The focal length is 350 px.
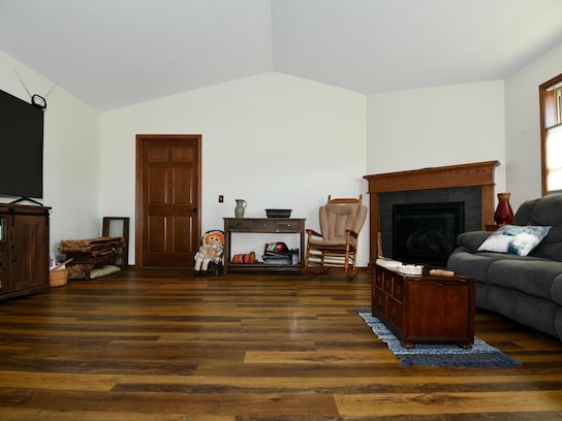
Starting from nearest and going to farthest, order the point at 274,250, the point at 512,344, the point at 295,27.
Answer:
the point at 512,344 < the point at 295,27 < the point at 274,250

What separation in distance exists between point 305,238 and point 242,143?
1657 mm

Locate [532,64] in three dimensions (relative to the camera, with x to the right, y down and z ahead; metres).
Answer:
(2.67, -1.55, 3.67)

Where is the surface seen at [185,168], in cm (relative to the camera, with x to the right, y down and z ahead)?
(-140, -61, 504)

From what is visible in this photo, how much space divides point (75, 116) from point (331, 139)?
340 centimetres

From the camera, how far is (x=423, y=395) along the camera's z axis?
1330 mm

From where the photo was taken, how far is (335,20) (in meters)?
3.52

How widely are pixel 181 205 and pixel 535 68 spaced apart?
457 centimetres

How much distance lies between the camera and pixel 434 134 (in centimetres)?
443

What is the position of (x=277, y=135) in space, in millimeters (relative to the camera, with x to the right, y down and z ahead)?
(-52, -1093, 5035)

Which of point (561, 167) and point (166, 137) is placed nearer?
point (561, 167)

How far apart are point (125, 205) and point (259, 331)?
145 inches

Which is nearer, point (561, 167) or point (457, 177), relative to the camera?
point (561, 167)

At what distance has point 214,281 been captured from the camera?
3.96 metres

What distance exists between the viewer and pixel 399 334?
6.16 feet

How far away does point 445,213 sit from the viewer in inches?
169

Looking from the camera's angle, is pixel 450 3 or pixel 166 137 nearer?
pixel 450 3

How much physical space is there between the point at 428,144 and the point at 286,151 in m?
1.90

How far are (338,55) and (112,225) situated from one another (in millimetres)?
3782

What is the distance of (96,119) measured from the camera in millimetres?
4910

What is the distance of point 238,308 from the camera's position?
8.79 feet

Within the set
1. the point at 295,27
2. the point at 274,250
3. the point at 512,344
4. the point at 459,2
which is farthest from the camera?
the point at 274,250

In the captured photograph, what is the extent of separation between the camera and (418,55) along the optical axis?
12.7ft
